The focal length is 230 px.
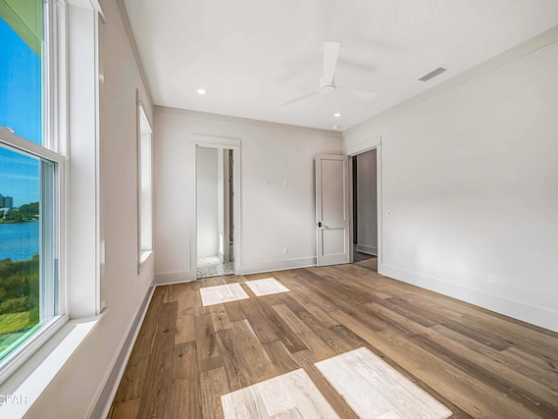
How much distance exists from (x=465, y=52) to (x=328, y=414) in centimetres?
356

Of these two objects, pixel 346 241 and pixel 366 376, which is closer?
pixel 366 376

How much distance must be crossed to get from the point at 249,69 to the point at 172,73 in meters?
0.95

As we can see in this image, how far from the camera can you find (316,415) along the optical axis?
1363mm

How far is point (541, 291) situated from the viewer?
2.42 meters

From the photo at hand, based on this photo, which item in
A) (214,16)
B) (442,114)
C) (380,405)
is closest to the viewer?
(380,405)

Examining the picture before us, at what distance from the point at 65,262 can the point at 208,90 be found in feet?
9.26

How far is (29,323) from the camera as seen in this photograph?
98 cm

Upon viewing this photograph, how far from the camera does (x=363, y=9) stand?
1934 mm

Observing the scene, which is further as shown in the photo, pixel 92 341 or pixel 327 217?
pixel 327 217

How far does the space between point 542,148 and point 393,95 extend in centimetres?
182

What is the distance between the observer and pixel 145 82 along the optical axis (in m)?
2.90

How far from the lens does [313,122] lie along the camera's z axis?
4543 millimetres

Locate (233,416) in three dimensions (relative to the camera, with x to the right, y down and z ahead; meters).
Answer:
(-0.27, 1.20, 1.34)

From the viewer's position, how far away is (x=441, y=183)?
10.9ft

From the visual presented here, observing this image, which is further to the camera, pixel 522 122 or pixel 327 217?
pixel 327 217

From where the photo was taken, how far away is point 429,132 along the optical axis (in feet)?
11.3

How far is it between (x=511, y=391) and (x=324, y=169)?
12.8 ft

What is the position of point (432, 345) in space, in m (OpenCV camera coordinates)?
(1.34, 1.19, 2.08)

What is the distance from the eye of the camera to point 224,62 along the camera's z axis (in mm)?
2606

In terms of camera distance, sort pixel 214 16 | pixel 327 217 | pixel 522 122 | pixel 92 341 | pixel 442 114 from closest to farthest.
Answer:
pixel 92 341 < pixel 214 16 < pixel 522 122 < pixel 442 114 < pixel 327 217

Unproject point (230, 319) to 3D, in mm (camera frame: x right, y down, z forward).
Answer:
(-537, 1206, 2537)

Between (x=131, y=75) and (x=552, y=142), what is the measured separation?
414 centimetres
